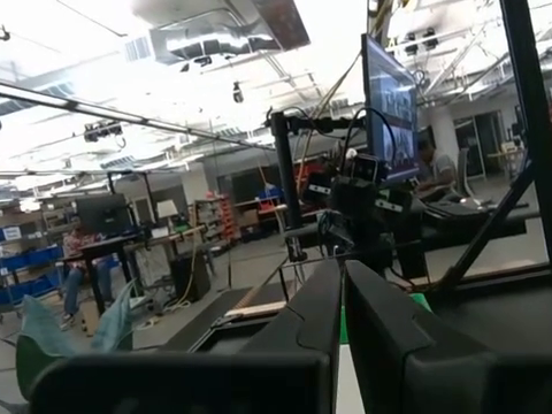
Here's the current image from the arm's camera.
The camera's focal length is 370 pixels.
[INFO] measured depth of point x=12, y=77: 3.7 metres
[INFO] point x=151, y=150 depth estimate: 5.0 metres
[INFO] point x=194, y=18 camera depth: 3.5 metres
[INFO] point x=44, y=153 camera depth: 4.8 metres
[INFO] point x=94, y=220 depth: 4.0 metres
